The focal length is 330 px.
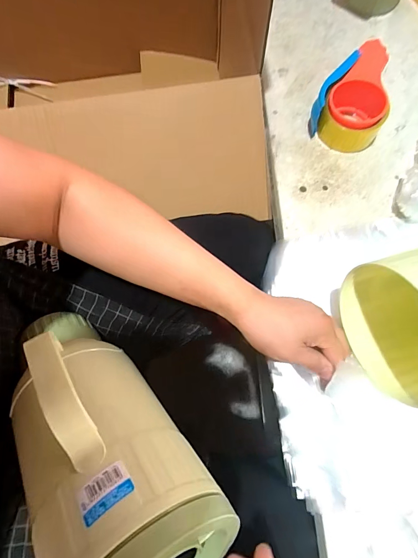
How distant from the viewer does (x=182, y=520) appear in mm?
210

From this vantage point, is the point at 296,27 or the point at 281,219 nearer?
the point at 281,219

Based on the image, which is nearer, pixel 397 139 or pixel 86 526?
pixel 86 526

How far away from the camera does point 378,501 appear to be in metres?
0.32

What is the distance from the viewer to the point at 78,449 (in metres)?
0.24

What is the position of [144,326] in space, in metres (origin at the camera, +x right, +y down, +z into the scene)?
(-0.086, 0.064, 0.445)

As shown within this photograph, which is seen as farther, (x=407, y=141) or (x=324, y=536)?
(x=407, y=141)

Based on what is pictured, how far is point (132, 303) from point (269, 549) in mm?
284

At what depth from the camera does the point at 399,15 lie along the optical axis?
581mm

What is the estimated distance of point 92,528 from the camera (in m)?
0.21

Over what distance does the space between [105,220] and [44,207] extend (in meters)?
0.05

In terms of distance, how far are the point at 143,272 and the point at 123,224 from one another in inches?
2.03

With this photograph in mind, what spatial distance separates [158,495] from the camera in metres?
0.22

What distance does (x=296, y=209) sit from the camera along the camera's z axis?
46.8cm

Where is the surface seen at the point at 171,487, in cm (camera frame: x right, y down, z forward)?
(-2.6, 14.2, 22.7)

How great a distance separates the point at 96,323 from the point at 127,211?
6.73 inches

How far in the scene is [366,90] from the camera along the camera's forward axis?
0.45 m

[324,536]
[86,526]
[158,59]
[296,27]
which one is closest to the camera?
[86,526]

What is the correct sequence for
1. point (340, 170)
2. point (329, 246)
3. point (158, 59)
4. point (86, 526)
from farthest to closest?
point (158, 59), point (340, 170), point (329, 246), point (86, 526)

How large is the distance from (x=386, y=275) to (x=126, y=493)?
0.32 meters

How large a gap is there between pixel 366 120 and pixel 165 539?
1.656 ft

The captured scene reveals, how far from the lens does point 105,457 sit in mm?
239

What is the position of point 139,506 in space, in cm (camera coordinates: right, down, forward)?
(-4.4, 14.5, 21.2)
